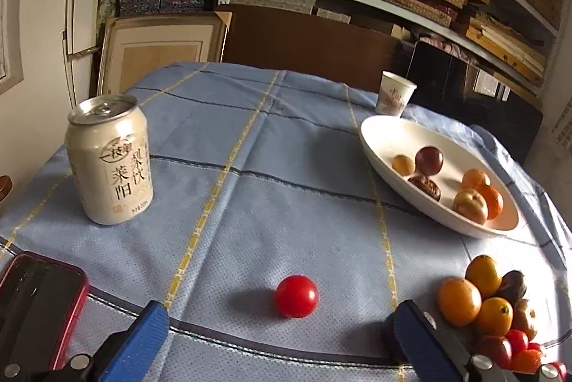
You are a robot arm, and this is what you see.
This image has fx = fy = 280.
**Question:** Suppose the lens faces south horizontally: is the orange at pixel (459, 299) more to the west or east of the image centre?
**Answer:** West.

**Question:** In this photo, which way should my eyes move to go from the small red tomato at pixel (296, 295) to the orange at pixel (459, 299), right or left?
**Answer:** Right.

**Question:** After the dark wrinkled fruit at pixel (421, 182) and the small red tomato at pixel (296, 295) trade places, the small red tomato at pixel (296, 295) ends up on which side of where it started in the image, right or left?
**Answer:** Right.

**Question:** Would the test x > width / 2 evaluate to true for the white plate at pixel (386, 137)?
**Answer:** Yes.

